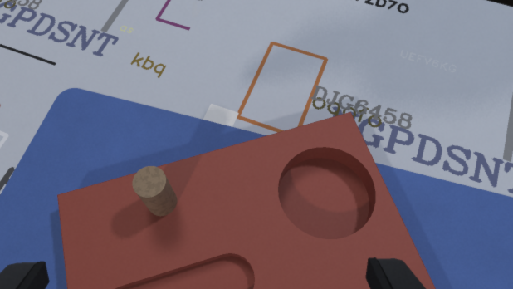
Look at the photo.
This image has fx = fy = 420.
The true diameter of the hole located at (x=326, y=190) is 1.8 in.
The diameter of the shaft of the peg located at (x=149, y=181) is 0.6 in.
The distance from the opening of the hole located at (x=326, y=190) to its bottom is 0.5 in.
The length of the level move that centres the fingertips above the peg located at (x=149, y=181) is 2.2 in.
